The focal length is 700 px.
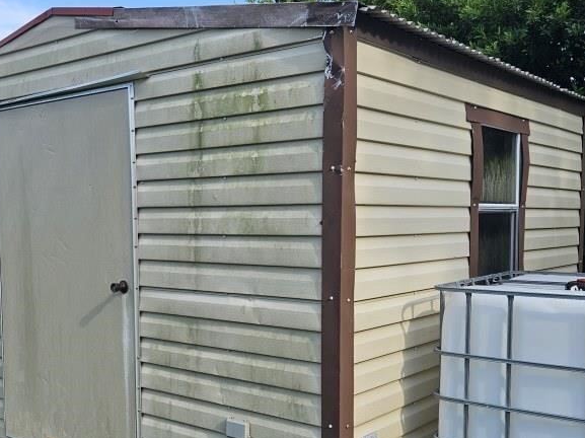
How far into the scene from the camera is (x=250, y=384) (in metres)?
3.18

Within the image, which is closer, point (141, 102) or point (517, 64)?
point (141, 102)

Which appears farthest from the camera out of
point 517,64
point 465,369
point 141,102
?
point 517,64

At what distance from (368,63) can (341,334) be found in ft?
3.75

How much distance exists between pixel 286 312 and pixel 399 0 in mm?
7226

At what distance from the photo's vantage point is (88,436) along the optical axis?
13.0 ft

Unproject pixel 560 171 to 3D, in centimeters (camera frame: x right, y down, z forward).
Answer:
(188, -33, 496)

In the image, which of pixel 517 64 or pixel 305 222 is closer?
pixel 305 222

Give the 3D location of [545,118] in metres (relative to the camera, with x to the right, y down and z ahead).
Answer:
(1.68, -0.66, 4.72)

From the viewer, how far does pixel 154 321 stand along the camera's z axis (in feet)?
11.8

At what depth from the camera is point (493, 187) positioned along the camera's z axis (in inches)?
163

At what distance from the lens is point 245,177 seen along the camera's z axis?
3216mm

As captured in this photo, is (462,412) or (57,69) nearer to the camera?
(462,412)

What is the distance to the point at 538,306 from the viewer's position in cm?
278

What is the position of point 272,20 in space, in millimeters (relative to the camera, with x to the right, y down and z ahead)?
(-84, -838, 3094)

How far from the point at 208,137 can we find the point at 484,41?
4.97 meters

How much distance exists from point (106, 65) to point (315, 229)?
1637mm

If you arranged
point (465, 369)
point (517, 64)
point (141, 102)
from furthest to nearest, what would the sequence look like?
point (517, 64), point (141, 102), point (465, 369)

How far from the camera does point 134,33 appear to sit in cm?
370

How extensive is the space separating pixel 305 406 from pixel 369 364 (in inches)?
13.1

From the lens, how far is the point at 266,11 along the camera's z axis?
3.11 meters

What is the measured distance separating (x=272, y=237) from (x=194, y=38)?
3.47ft

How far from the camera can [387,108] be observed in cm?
316
